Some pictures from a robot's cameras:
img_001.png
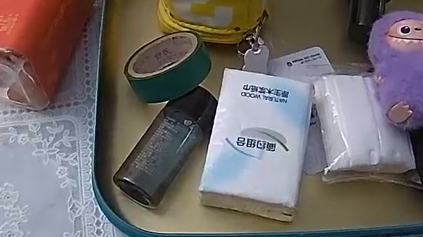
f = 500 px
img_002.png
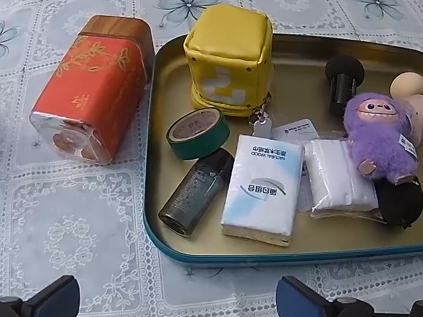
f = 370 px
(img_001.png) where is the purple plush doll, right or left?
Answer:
Right
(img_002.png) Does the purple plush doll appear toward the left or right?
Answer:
Right
